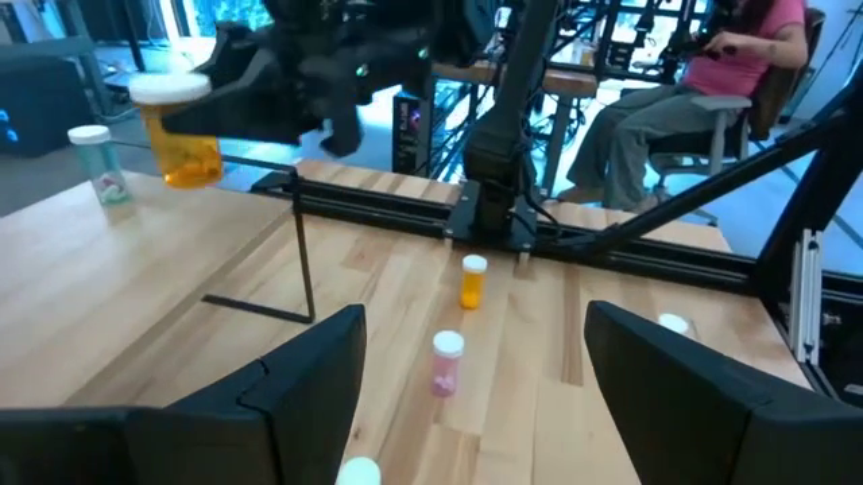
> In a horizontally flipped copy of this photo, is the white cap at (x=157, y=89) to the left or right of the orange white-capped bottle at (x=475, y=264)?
right
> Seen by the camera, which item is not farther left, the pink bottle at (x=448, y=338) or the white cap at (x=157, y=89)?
the pink bottle
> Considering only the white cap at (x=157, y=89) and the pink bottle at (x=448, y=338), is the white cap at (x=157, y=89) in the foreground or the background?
the foreground
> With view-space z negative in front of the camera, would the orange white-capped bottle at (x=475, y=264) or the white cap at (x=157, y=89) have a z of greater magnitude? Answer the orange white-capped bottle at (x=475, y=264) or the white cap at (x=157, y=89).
the orange white-capped bottle
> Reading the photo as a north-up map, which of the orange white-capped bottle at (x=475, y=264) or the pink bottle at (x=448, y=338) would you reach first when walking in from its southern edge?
the pink bottle
